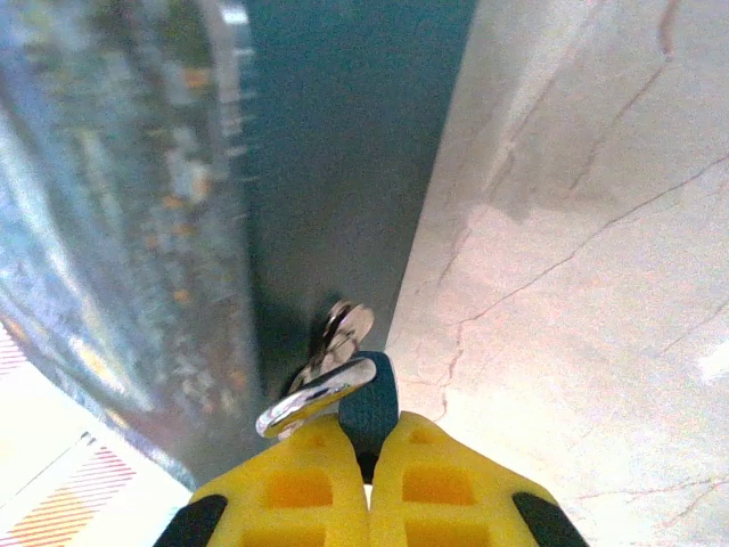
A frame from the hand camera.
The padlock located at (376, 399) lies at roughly 85 mm from the camera.
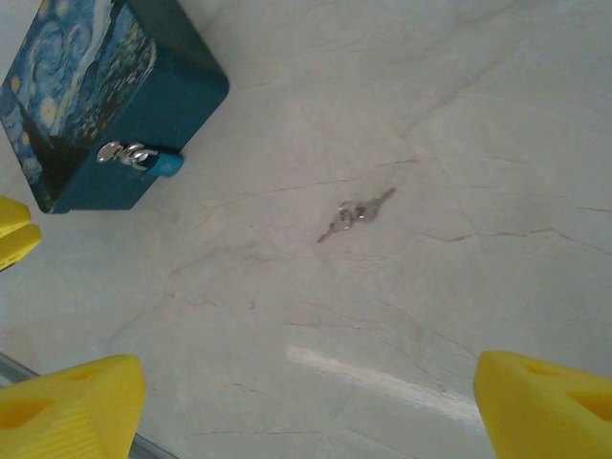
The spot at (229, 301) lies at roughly 305 mm from the camera.
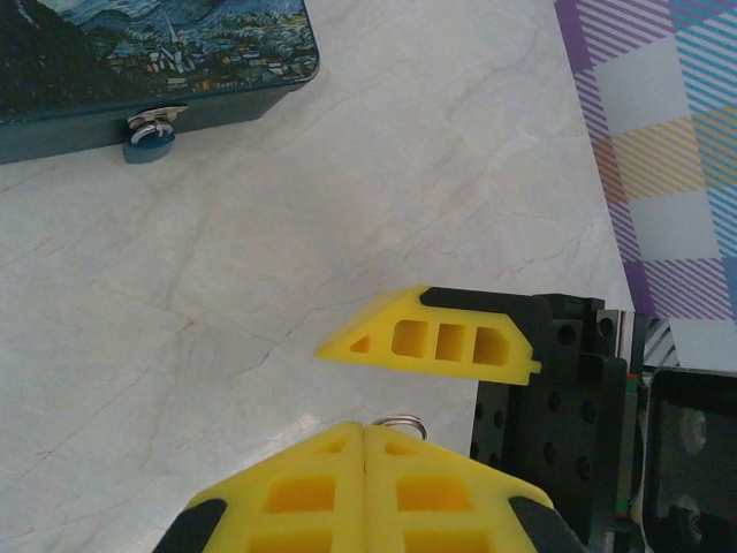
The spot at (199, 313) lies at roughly 278 mm from the camera.
